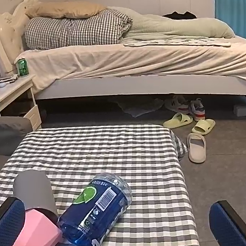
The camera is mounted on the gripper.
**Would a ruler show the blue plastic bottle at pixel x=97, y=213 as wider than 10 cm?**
No.

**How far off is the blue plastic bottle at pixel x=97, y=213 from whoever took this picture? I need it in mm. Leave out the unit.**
279

